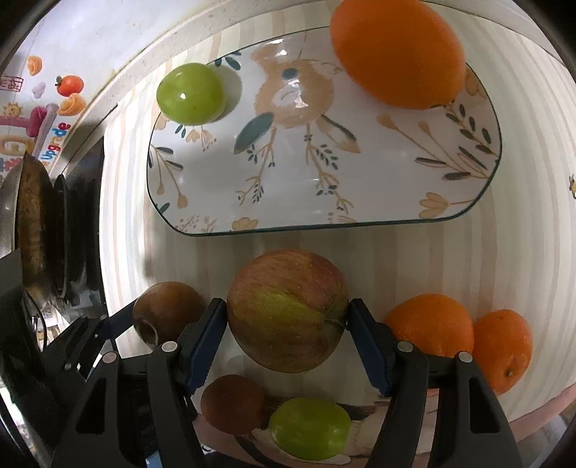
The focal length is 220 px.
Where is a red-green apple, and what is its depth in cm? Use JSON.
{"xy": [288, 310], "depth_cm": 8.5}
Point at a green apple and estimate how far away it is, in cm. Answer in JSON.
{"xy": [191, 94], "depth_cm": 11.9}
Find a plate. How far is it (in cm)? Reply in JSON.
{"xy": [360, 202], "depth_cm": 11.9}
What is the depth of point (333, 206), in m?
0.122
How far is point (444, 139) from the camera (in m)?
0.104
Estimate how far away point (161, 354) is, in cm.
6.4
